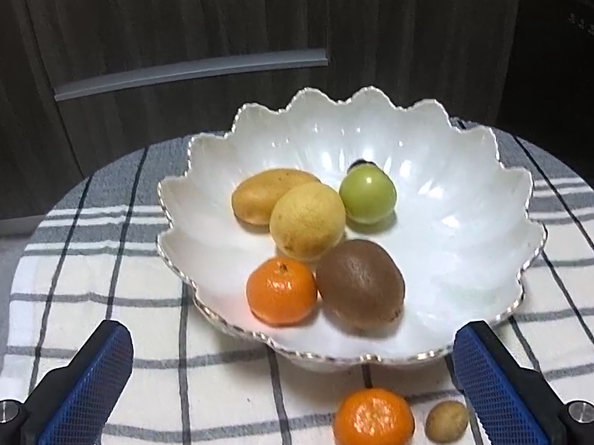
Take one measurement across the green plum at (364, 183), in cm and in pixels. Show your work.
Real size ~ 4.8 cm
Opposite edges: (357, 164), (378, 221)
Apparent size = sqrt((378 - 357)**2 + (221 - 164)**2) = 61 px
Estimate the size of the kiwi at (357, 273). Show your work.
Real size ~ 5.9 cm
Opposite edges: (348, 239), (373, 328)
Apparent size = sqrt((373 - 348)**2 + (328 - 239)**2) = 92 px
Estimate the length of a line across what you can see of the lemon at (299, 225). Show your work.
Real size ~ 5.7 cm
Opposite edges: (276, 243), (339, 197)
Apparent size = sqrt((339 - 276)**2 + (243 - 197)**2) = 78 px
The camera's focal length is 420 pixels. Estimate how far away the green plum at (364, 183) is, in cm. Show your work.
Distance from the camera = focal length * real size / apparent size = 420 * 4.8 / 61 = 33.0 cm
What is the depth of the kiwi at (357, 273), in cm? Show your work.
Distance from the camera = focal length * real size / apparent size = 420 * 5.9 / 92 = 26.9 cm
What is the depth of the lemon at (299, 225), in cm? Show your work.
Distance from the camera = focal length * real size / apparent size = 420 * 5.7 / 78 = 30.7 cm
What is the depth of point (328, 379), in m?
0.259
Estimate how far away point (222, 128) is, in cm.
88.5
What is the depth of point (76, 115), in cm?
81.8
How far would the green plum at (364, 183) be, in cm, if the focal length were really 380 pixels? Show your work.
Distance from the camera = focal length * real size / apparent size = 380 * 4.8 / 61 = 29.9 cm
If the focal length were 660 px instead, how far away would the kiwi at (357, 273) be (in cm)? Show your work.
Distance from the camera = focal length * real size / apparent size = 660 * 5.9 / 92 = 42.3 cm
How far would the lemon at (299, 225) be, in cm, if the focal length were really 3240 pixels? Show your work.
Distance from the camera = focal length * real size / apparent size = 3240 * 5.7 / 78 = 236.8 cm
